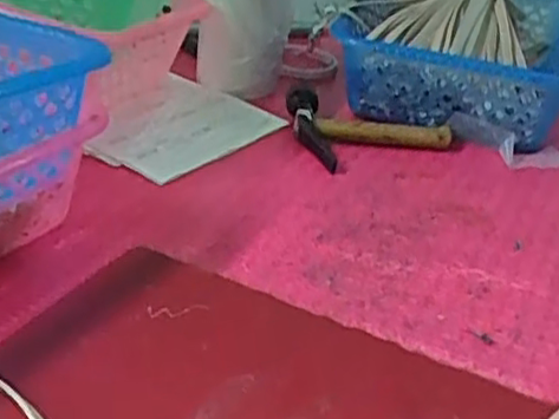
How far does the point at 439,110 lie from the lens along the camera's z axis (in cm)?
77.0

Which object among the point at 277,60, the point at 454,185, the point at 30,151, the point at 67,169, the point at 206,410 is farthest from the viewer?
the point at 277,60

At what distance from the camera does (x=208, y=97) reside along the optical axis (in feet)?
2.715

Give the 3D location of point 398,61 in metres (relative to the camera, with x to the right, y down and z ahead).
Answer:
(0.114, -0.140, 0.749)

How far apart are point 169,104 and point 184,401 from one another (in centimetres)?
44.8

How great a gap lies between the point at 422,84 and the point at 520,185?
0.445 ft

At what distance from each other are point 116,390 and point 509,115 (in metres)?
0.504

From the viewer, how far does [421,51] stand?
75.1cm

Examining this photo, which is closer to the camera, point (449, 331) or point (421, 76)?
point (449, 331)

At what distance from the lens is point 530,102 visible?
0.747m

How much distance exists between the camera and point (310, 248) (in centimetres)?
60.2

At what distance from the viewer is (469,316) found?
1.793 feet

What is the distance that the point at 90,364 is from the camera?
1.420 feet

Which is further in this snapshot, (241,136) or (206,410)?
(241,136)

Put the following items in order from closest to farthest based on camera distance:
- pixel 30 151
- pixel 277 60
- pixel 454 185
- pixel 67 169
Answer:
pixel 30 151 → pixel 67 169 → pixel 454 185 → pixel 277 60

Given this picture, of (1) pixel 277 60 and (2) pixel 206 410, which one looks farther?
(1) pixel 277 60

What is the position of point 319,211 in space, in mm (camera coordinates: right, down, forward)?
(33, 2, 650)

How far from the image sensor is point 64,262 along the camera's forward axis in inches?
22.42

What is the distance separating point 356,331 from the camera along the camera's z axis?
1.660ft

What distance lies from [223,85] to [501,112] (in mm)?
282

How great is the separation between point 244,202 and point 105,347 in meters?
0.222

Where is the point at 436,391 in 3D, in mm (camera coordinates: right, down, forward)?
(91, 106, 452)

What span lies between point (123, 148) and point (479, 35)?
372 mm
